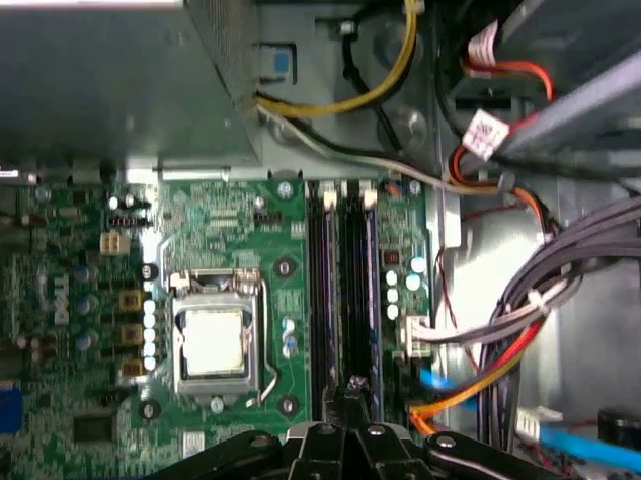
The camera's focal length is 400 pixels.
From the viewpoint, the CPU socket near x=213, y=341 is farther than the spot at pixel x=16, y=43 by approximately 0.12 m.
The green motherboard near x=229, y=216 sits 0.22 m from the camera.
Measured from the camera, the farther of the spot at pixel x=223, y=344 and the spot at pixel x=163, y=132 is the spot at pixel x=223, y=344.
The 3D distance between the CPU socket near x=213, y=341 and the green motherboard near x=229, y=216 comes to 0.07 m.
